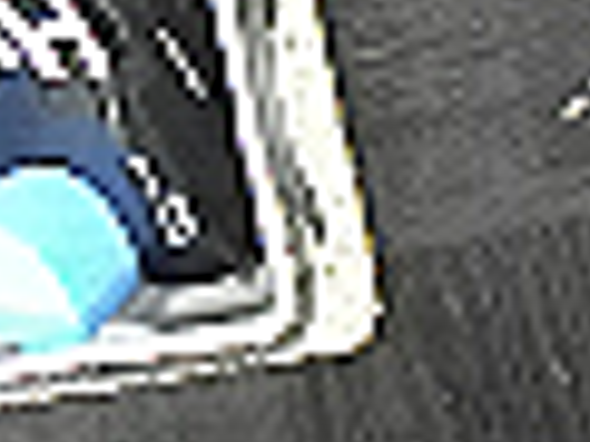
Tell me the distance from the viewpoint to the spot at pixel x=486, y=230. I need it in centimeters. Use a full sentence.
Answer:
In this image, the depth of the spot at pixel x=486, y=230 is roughly 60.4 cm.
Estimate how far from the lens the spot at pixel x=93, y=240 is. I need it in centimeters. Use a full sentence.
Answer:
The range from the camera to the spot at pixel x=93, y=240 is 52.1 cm.
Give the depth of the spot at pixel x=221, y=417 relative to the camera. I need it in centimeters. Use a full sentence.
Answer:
The spot at pixel x=221, y=417 has a depth from the camera of 63.7 cm.
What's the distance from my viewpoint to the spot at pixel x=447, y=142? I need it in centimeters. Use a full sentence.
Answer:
The camera is separated from the spot at pixel x=447, y=142 by 61.6 cm.
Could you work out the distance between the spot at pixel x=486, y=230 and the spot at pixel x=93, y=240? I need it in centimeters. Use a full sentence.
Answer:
Between the spot at pixel x=486, y=230 and the spot at pixel x=93, y=240, the distance is 25.8 cm.
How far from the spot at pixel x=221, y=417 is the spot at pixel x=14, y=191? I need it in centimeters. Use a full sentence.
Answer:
Taking depth into account, the spot at pixel x=14, y=191 and the spot at pixel x=221, y=417 are 23.1 cm apart.
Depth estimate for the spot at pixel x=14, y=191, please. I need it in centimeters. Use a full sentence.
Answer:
From where the picture was taken, the spot at pixel x=14, y=191 is about 53.0 cm away.
